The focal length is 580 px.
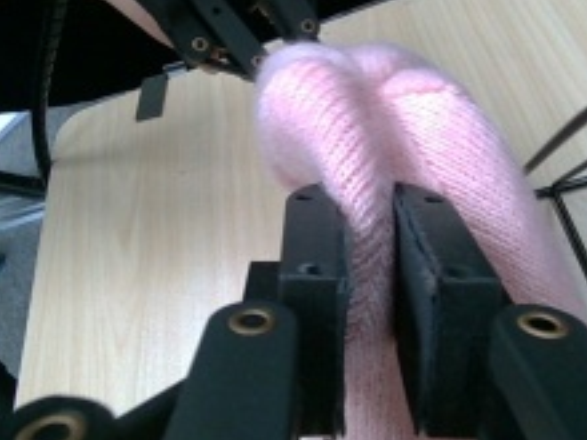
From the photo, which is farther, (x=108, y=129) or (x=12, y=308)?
(x=12, y=308)

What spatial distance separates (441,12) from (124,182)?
0.25 m

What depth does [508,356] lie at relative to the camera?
0.07 meters

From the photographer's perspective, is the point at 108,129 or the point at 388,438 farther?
the point at 108,129

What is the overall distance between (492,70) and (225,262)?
204 mm

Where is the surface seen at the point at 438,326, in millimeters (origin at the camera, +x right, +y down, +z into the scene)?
(19, 14, 77)

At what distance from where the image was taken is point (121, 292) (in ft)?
1.19

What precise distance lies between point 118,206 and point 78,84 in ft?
3.26

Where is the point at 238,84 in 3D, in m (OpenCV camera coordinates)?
(-0.040, -0.101, 0.426)

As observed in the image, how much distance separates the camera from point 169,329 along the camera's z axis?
0.34m

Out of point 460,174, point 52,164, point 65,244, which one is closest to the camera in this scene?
point 460,174

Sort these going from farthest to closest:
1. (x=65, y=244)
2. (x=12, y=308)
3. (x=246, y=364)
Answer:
(x=12, y=308)
(x=65, y=244)
(x=246, y=364)

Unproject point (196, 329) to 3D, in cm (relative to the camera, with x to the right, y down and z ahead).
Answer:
(-5.5, 6.1, 33.1)

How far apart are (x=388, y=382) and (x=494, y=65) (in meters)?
0.31

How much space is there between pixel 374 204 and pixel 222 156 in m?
0.30

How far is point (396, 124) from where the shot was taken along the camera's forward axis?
0.13 meters

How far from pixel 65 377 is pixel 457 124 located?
0.972 ft

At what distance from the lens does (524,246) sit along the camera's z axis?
11.4cm

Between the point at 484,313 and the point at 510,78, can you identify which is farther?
the point at 510,78

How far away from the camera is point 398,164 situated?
12.1cm

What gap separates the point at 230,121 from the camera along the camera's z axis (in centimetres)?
40.8

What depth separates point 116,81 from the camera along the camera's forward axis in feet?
4.23

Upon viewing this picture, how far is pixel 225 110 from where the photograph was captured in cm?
41.7
